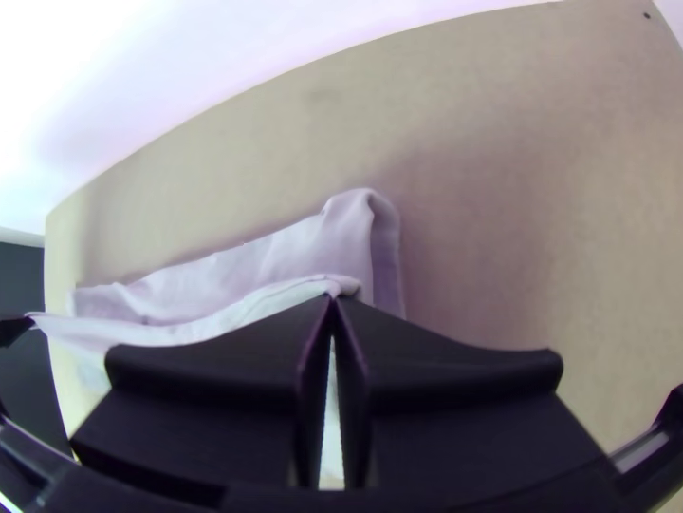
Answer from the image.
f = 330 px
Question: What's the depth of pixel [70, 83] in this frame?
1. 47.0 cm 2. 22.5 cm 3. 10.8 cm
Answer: 2. 22.5 cm

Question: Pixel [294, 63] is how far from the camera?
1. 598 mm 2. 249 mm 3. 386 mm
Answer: 2. 249 mm

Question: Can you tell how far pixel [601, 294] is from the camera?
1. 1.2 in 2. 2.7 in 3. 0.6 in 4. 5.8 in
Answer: 4. 5.8 in

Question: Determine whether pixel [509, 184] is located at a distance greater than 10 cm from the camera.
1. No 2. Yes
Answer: 2. Yes

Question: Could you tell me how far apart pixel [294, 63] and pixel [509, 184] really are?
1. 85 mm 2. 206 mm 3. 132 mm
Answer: 2. 206 mm

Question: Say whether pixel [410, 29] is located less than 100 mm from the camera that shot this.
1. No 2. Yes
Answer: 1. No

